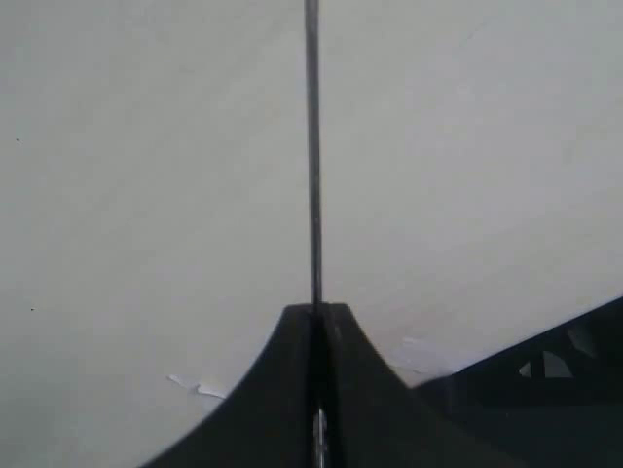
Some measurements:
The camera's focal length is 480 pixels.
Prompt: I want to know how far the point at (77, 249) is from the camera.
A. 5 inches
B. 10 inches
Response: B.

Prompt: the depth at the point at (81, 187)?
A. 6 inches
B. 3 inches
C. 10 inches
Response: C.

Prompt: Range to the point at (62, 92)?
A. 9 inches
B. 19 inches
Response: A.

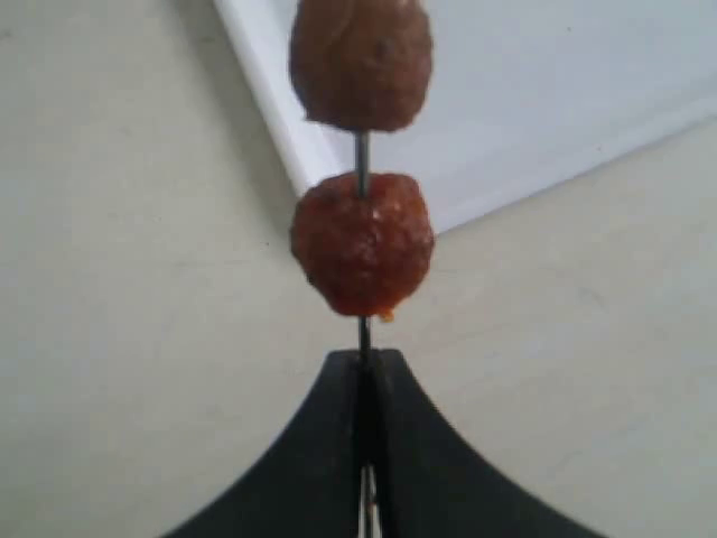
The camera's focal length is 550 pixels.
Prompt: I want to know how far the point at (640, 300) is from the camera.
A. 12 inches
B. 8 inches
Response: B.

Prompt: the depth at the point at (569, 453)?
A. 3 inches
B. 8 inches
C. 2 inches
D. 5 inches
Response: B.

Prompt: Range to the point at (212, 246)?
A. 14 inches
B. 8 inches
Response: B.

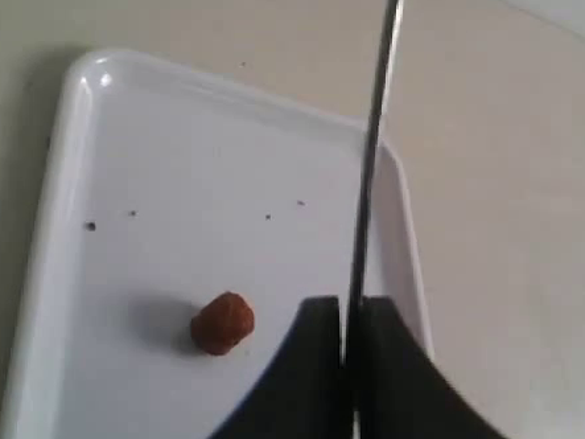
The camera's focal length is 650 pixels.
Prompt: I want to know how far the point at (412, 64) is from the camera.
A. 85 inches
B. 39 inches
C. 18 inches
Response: C.

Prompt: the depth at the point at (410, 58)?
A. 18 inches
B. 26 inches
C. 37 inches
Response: A.

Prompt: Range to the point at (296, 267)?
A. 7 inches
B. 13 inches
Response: B.

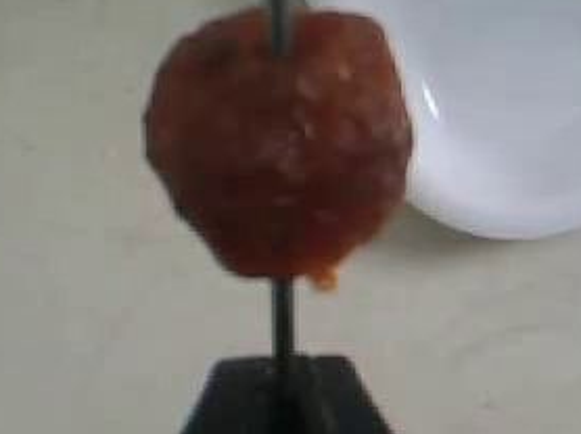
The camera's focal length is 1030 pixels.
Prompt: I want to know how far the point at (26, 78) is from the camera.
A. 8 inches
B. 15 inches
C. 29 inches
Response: A.

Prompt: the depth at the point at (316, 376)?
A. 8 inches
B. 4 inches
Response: B.

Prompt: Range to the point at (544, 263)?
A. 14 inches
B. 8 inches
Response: B.

